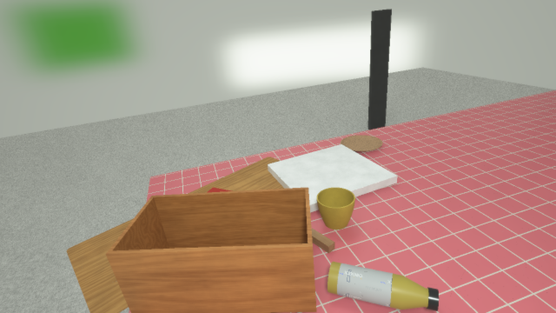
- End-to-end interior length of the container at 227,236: 284 mm
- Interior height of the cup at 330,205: 57 mm
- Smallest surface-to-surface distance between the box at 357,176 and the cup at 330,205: 22 mm
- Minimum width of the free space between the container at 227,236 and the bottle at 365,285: 19 mm
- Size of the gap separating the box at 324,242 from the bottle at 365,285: 56 mm
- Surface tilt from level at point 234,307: 90°
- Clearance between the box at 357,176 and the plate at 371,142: 9 mm
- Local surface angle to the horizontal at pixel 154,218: 90°
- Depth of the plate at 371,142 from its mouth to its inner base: 8 mm
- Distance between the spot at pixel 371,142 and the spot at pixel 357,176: 282 mm
